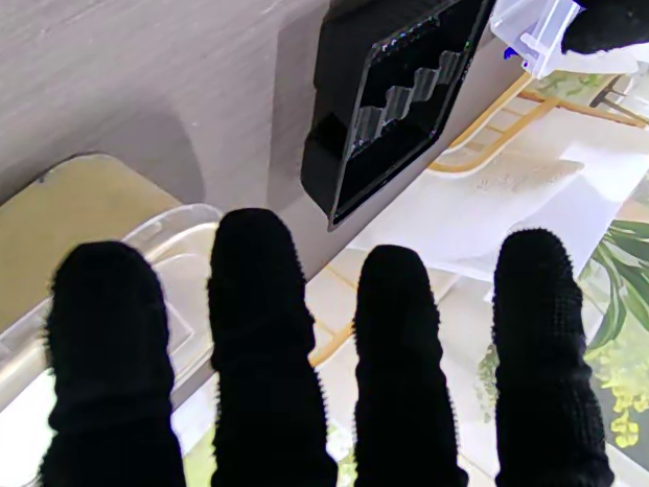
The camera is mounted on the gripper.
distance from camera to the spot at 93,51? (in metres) 0.216 metres.
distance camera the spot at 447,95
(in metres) 0.438 metres.
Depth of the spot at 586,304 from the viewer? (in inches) 20.6 inches.
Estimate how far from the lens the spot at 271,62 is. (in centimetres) 30.5 centimetres.
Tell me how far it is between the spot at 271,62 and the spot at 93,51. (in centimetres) 10.7 centimetres.
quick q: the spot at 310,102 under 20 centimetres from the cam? No.
